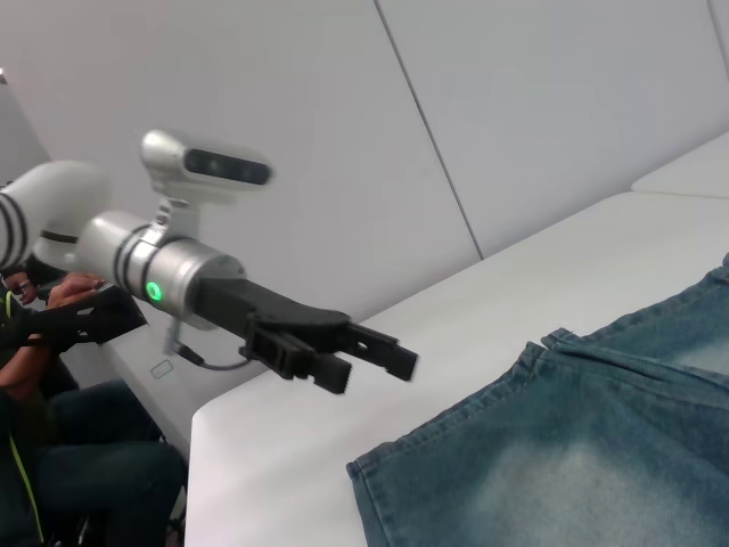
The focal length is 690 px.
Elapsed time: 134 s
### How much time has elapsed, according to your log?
134 seconds

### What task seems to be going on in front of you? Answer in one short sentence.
A robot arm seems to be handling or folding a denim garment on a table.

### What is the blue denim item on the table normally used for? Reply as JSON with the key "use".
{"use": "being worn as clothing"}

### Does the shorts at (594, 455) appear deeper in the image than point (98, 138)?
no

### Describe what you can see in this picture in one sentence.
A white robot arm with a black gripper and a mounted camera reaches over a white table where a blue denim garment lies, with a partly visible person seated at the left.

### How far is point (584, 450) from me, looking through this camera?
41.1 centimetres

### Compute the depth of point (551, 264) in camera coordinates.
72.1 centimetres

